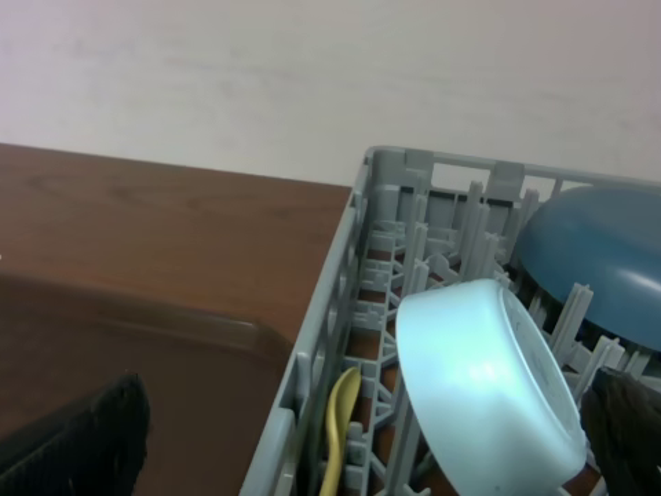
To bring the tool in line with the bowl @ (489, 393), nudge it right.
Ignoring sideways offset, the bowl @ (489, 393) is ahead of the fingertips along the tool axis by 6.8 cm.
